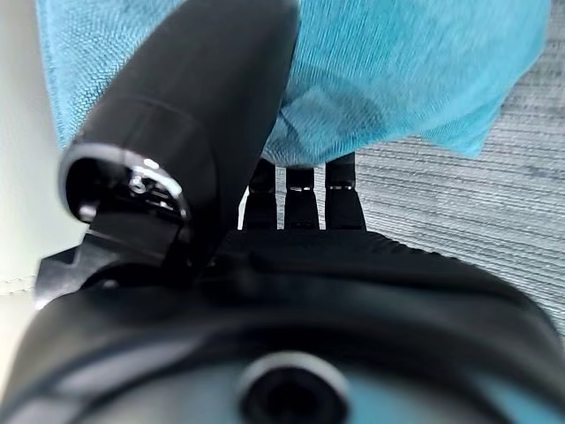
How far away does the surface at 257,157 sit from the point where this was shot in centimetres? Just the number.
8.8
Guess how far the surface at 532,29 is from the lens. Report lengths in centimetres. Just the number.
8.8
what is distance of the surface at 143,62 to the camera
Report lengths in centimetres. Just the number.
7.3
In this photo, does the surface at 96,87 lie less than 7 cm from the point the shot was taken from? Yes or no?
no
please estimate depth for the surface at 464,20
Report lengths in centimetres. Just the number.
9.0
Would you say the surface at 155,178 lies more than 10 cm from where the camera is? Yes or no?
no
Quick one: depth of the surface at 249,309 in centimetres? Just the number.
5.6
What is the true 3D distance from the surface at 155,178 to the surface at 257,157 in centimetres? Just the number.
3.6
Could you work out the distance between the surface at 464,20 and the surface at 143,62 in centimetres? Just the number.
10.4
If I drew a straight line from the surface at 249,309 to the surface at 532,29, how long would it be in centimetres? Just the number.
12.7
